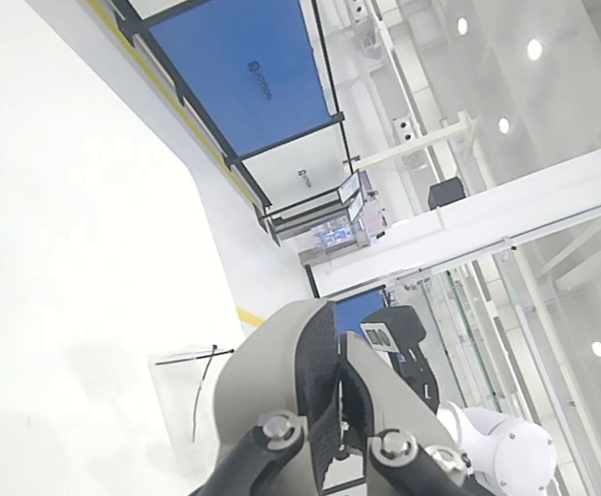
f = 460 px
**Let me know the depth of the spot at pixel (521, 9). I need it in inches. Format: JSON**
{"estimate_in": 173}

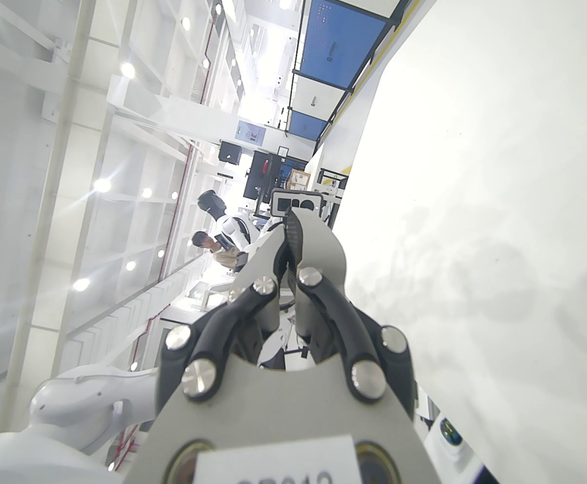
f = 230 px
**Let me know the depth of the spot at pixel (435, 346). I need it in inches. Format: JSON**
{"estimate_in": 9}

